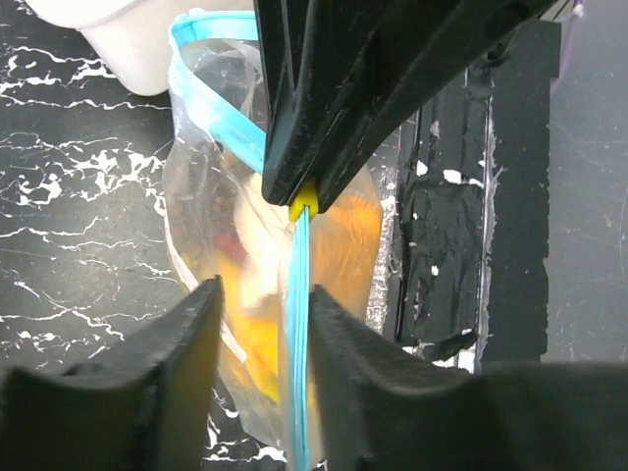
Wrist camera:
Nearer to camera: the spot at (623,251), or the spot at (197,296)?
Options: the spot at (623,251) | the spot at (197,296)

the spot at (197,296)

Depth reading at the spot at (502,154)?
Options: 66 millimetres | 407 millimetres | 222 millimetres | 121 millimetres

407 millimetres

The spot at (536,41) and the spot at (4,301): which one is nearer to the camera?
Options: the spot at (4,301) | the spot at (536,41)

the spot at (4,301)

From this vantage point, how far off is the spot at (436,247)?
Options: 212 millimetres | 383 millimetres | 1255 millimetres | 694 millimetres

383 millimetres

How far off is the spot at (53,315) from whoever took this picture?
Options: 343 millimetres | 187 millimetres | 102 millimetres

343 millimetres

